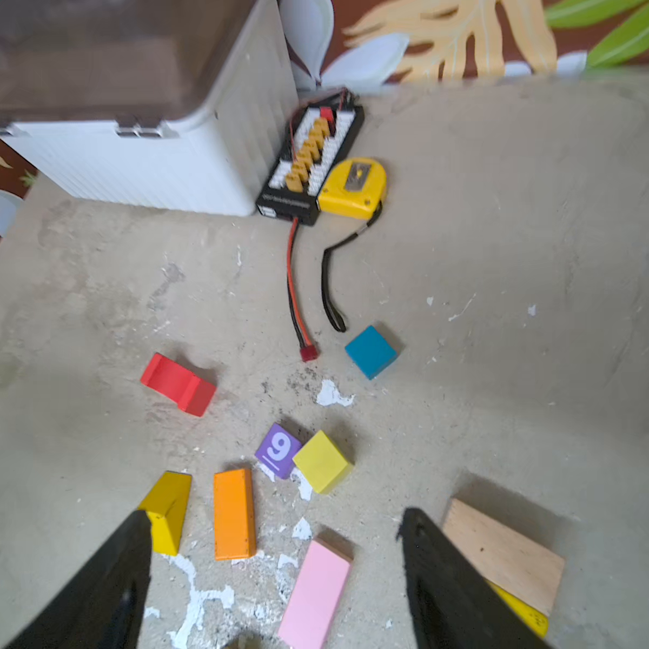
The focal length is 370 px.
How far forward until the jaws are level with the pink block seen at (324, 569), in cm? 8.9 cm
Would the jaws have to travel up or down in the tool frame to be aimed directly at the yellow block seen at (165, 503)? down
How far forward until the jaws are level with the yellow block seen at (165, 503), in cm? 14.1 cm
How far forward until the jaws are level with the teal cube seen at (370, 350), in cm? 18.9 cm
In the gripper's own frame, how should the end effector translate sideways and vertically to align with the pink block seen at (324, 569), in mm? 36 mm to the right, then 163 mm down
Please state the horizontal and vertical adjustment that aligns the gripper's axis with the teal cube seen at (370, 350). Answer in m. 0.080 m to the right, then 0.062 m down
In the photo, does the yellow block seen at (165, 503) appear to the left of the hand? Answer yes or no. yes
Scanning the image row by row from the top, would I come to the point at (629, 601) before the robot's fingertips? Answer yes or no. no
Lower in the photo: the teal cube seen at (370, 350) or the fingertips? the fingertips
